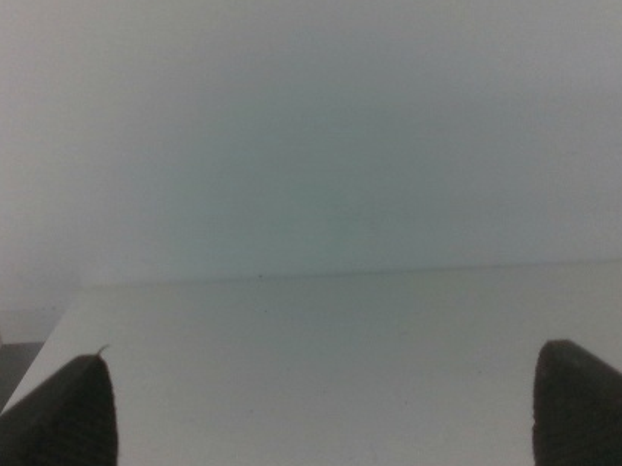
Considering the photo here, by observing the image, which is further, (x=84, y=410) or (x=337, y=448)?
(x=337, y=448)

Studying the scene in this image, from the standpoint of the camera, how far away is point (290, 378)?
0.511 metres

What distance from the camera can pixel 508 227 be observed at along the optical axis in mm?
663

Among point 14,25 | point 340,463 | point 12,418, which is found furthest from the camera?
point 14,25

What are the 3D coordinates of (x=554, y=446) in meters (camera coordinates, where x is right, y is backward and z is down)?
(0.039, -0.112, 0.034)

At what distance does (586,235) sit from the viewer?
0.669m

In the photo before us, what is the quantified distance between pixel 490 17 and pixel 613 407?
21.48 inches

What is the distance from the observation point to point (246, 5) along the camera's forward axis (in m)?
0.577

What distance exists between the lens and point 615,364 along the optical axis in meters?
0.509

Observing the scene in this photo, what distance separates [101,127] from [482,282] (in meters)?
0.375

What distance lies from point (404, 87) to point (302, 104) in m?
0.091

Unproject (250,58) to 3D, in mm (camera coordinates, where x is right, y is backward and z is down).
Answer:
(-52, -594, -151)

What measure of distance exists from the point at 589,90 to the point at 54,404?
607 millimetres

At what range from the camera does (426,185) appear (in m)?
0.644

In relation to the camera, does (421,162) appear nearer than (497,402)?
No

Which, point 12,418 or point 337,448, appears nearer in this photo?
point 12,418

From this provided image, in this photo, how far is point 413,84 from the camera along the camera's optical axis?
0.607 m

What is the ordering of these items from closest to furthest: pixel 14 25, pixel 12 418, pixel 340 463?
pixel 12 418 < pixel 340 463 < pixel 14 25

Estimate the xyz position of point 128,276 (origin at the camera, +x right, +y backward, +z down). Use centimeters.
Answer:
(-17.8, -67.5, 4.3)

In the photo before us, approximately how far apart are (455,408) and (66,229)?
0.396 meters

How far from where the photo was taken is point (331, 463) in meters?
0.423

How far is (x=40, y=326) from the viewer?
27.40 inches

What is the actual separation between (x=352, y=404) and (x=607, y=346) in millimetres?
208
